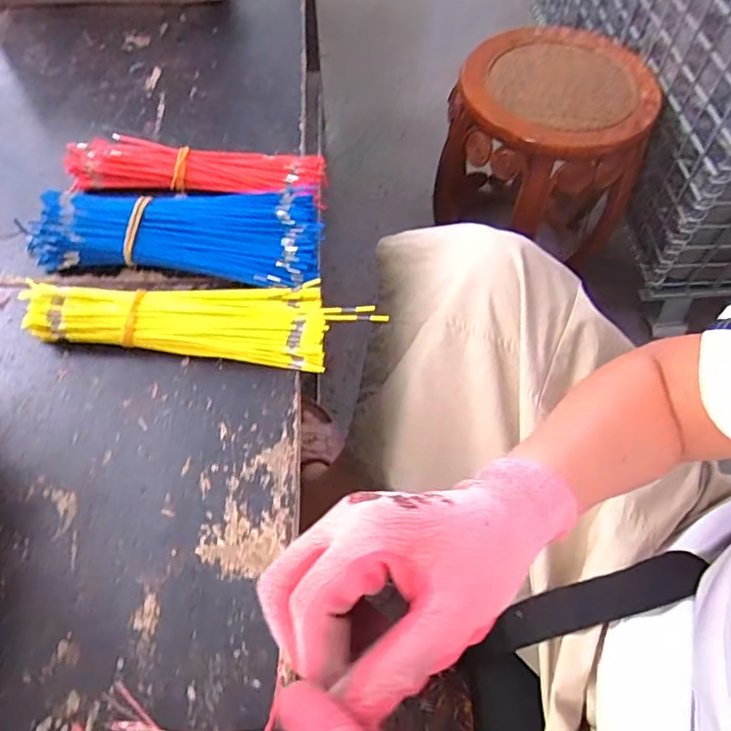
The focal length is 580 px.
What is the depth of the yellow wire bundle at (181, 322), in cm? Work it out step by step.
Edges: (27, 280), (386, 322)
Real span: about 29.6 cm
Span in the image = sqrt((386 - 27)^2 + (322 - 280)^2) = 361 px
Depth = focal length * real span / span in the image = 580 * 29.6 / 361 = 47.6 cm
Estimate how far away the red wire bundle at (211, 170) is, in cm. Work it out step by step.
Edges: (64, 159), (326, 179)
Real span: about 25.5 cm
Span in the image = sqrt((326 - 64)^2 + (179 - 159)^2) = 263 px
Depth = focal length * real span / span in the image = 580 * 25.5 / 263 = 56.2 cm
